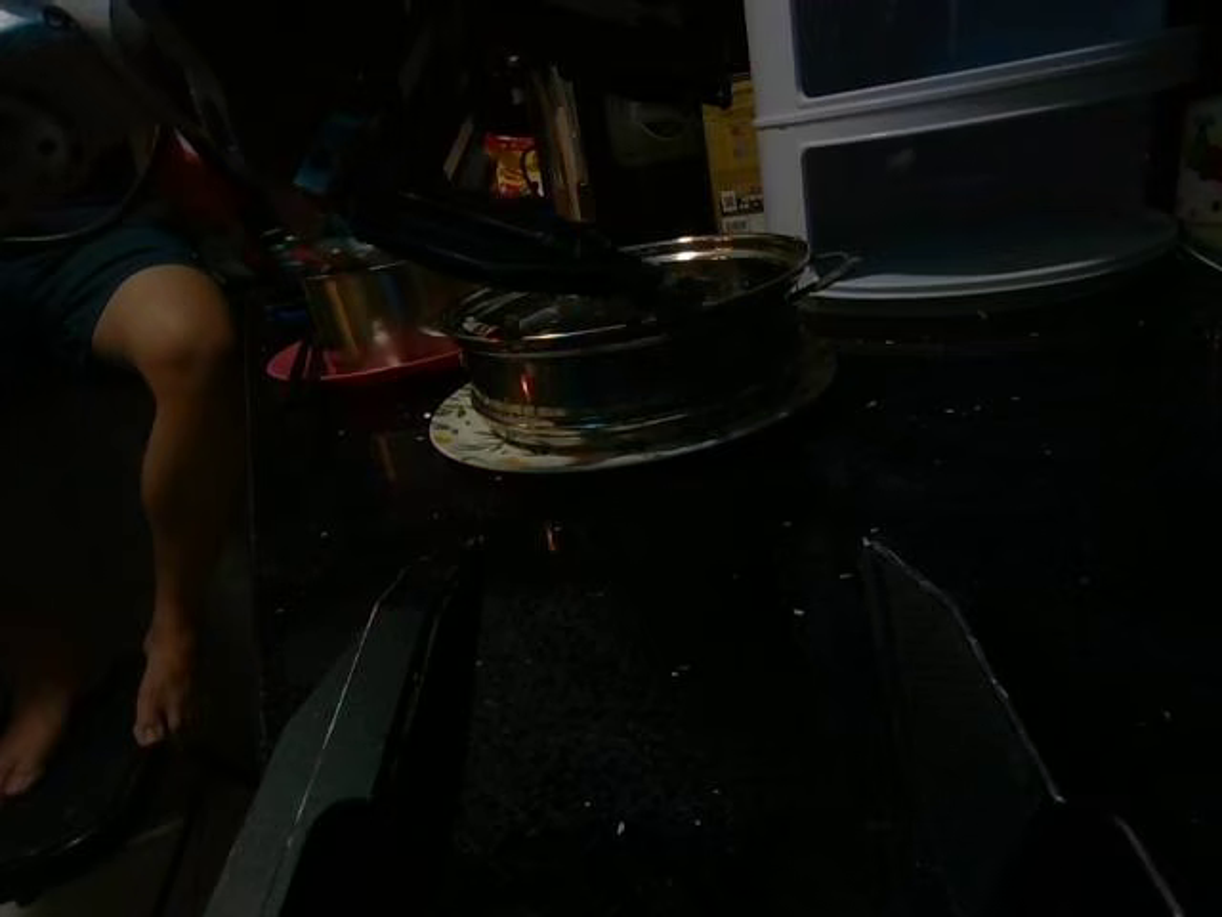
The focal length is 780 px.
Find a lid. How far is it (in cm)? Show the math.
Position in the image: (499, 314)
Opposite edges: (462, 343), (804, 244)
Size in pixels = √((804 - 462)² + (343 - 244)²) = 356 px
Physical size ≈ 16.0 cm
Distance from the camera = focal length · physical size / size in pixels = 780 · 16.0 / 356 = 35.1 cm
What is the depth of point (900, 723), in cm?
8.9
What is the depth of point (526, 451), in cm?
33.4
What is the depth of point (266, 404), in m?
0.510
